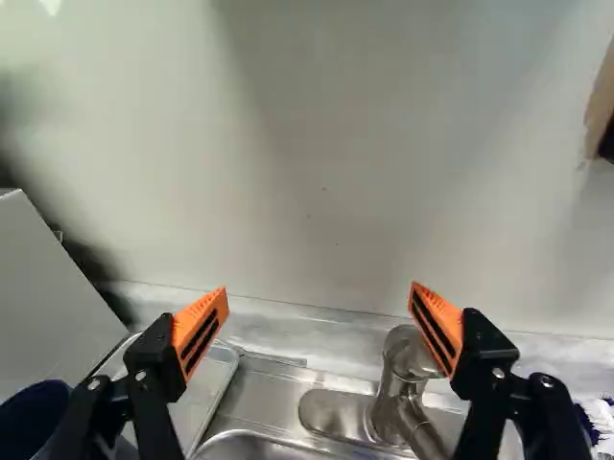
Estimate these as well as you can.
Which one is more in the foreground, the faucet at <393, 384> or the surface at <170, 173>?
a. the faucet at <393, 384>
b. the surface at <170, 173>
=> a. the faucet at <393, 384>
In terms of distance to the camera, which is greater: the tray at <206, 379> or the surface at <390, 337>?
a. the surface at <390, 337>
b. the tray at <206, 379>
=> b. the tray at <206, 379>
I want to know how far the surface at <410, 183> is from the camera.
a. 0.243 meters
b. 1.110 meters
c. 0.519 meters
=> a. 0.243 meters
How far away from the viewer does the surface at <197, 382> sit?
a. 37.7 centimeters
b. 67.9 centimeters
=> a. 37.7 centimeters
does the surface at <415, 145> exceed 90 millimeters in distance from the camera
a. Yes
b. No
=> a. Yes
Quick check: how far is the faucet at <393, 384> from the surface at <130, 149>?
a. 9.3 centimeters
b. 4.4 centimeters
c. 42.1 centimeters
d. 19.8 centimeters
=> c. 42.1 centimeters
